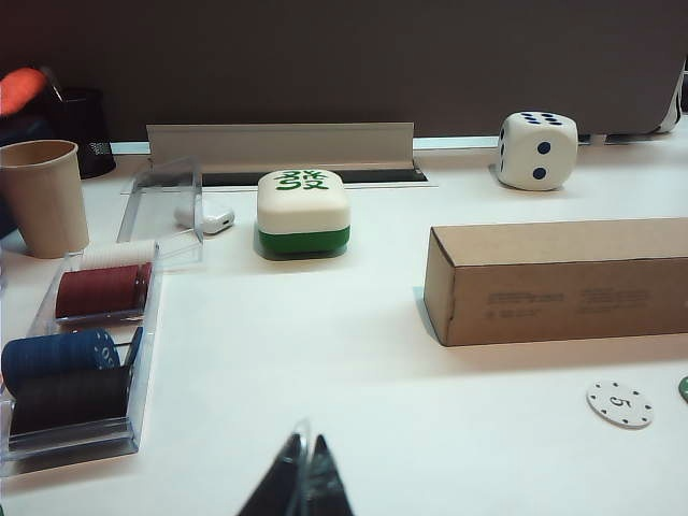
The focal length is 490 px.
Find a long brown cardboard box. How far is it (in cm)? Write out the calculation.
Location: (591, 278)
Edges: (554, 223), (558, 339)
Size in the image = sqrt((558 - 554)**2 + (339 - 223)**2) = 116 px
Actual size ~ 8.8 cm
Depth = focal length * actual size / size in the image = 490 * 8.8 / 116 = 37.2 cm
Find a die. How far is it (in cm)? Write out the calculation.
Location: (539, 142)
Edges: (533, 189), (540, 112)
Size in the image = sqrt((540 - 533)**2 + (189 - 112)**2) = 77 px
Actual size ~ 10.0 cm
Depth = focal length * actual size / size in the image = 490 * 10.0 / 77 = 63.6 cm
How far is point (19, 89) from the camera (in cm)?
56.6
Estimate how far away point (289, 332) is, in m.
0.365
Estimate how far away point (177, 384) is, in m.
0.317
